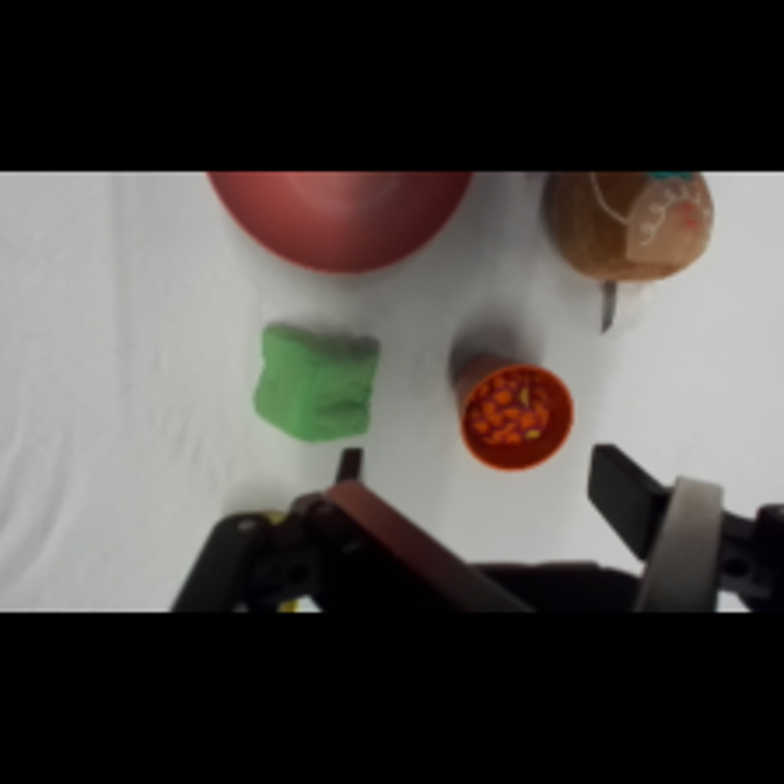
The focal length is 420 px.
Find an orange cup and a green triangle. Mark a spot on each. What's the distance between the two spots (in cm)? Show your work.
Orange cup: at (516, 414), depth ≈ 31.0 cm
Green triangle: at (320, 379), depth ≈ 32.2 cm
Offset in the image plane ≈ 14.8 cm
Depth offset = 32.2 - 31.0 = 1.2 cm
Distance = √(offset in the image plane² + depth offset²) = √(14.8² + 1.2²) = 14.8 cm
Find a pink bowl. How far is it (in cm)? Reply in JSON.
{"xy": [341, 215], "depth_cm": 31.7}
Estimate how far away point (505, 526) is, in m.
0.425
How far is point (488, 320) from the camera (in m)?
0.361
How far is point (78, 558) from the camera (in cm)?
40.7
